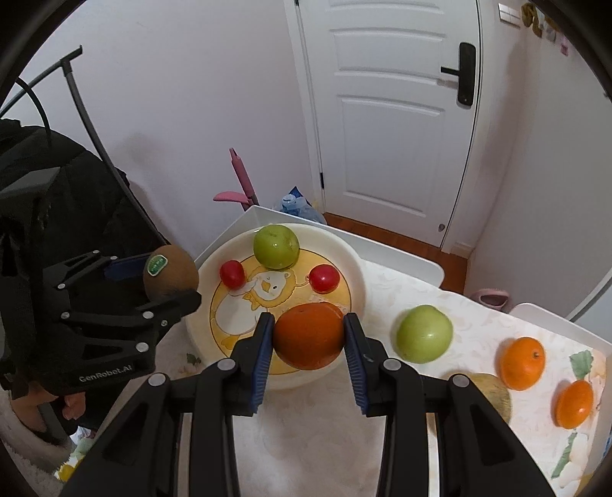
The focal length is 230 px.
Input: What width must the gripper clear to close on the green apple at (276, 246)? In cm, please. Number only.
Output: 5.4
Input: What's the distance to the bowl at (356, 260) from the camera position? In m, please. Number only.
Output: 0.247
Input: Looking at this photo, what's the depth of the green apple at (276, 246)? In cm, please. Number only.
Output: 25.6
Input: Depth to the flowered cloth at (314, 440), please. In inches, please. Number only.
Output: 6.4
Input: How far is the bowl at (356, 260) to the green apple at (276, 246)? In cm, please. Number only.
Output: 8.8
